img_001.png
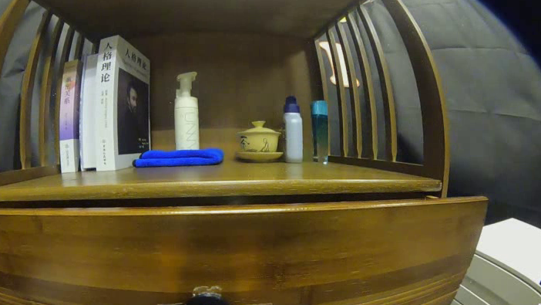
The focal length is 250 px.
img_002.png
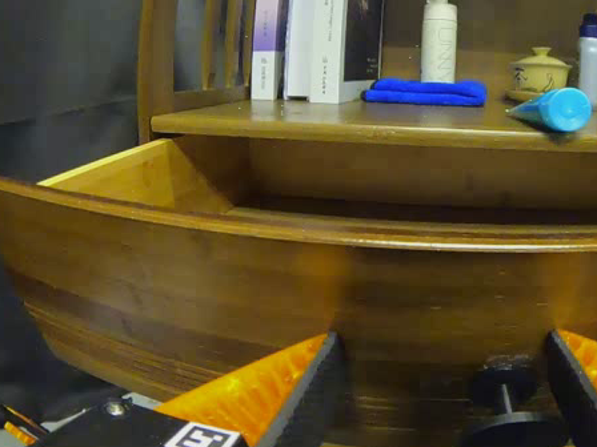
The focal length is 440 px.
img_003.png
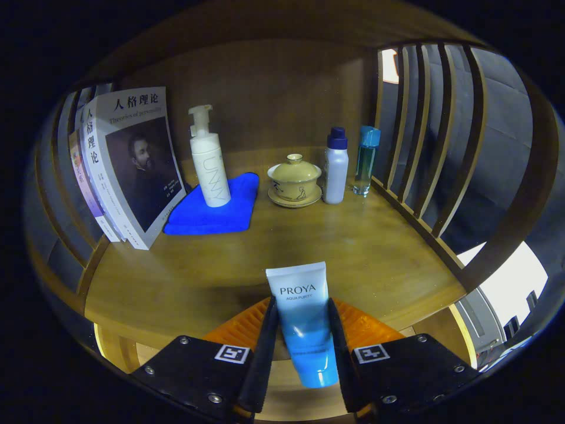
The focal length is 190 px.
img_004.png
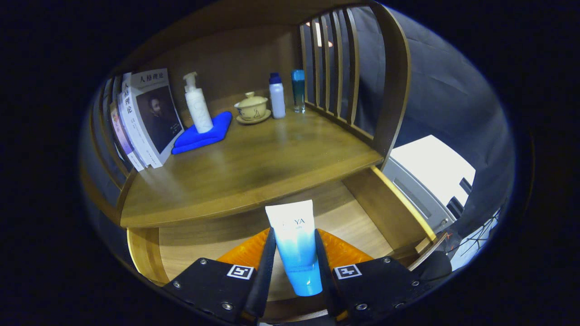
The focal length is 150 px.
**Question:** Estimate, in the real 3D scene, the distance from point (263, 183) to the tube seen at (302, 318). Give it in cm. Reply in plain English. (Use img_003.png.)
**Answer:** The estimated distance from the tube seen at (302, 318) to point (263, 183) is 30.5 centimetres.

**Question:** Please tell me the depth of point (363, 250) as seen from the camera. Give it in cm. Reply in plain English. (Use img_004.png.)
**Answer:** The estimated depth of point (363, 250) from the camera is 19.8 centimetres.

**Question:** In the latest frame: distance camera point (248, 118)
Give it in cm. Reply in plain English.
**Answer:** The distance from the camera to point (248, 118) is 31.8 centimetres.

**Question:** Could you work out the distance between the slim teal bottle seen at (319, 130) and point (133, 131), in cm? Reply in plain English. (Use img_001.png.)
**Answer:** The distance of the slim teal bottle seen at (319, 130) from point (133, 131) is about 34.9 centimetres.

